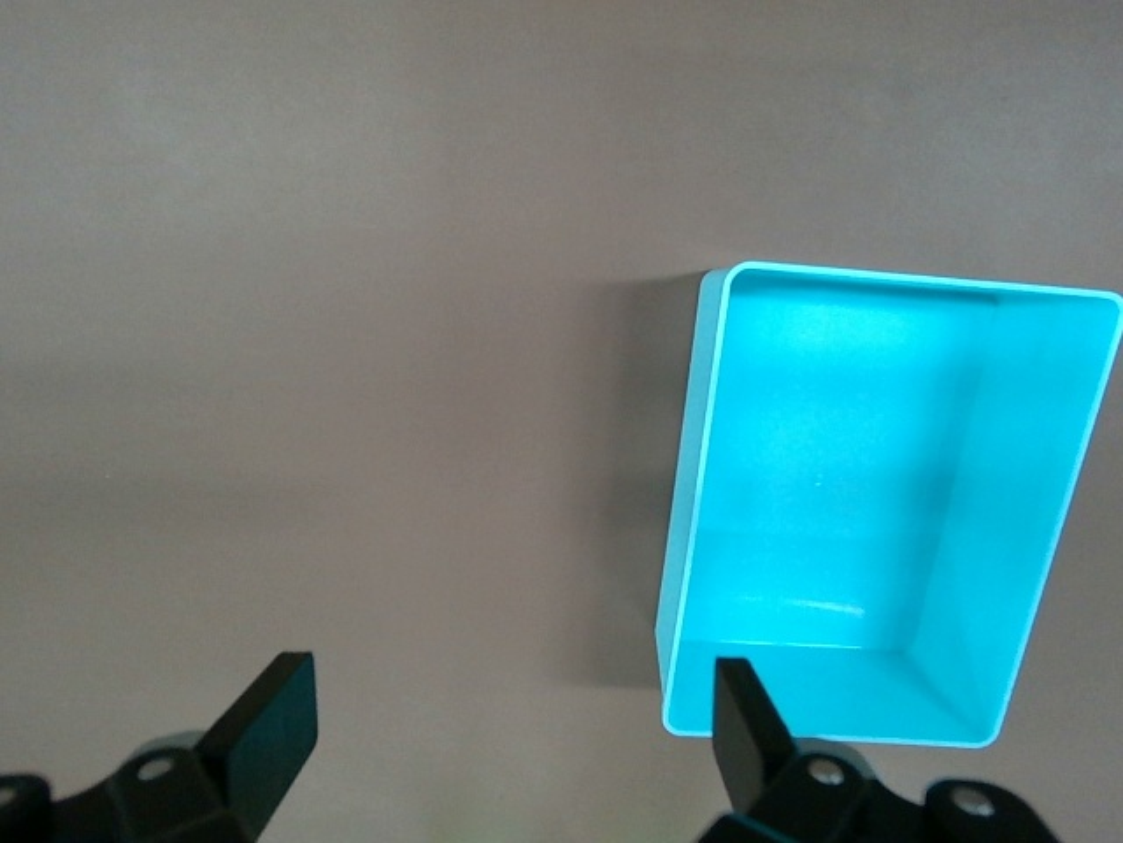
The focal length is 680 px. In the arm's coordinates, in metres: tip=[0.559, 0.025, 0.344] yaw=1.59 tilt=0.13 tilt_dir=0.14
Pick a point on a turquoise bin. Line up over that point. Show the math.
Turquoise bin: at (886, 429)
Spot straight below the gripper: (538, 388)
Gap right in the image: about 0.265 m
Gap up in the image: about -0.036 m
Image right, in the arm's axes = (cos(yaw), sin(yaw)) = (cos(1.59), sin(1.59)) = (-0.019, 1.000)
Image up, in the arm's axes = (-sin(yaw), cos(yaw)) = (-1.000, -0.019)
Move = gap right * image right + gap up * image up = 0.265 * (-0.019, 1.000) + (-0.036) * (-1.000, -0.019) = (0.031, 0.266) m
Target = tip + move = (0.559, 0.025) + (0.031, 0.266) = (0.590, 0.291) m
Length of the move = sqrt(0.031^2 + 0.266^2) = 0.268 m
Lined up before the move (within 0.02 m)? 0.268 >= 0.02, so no
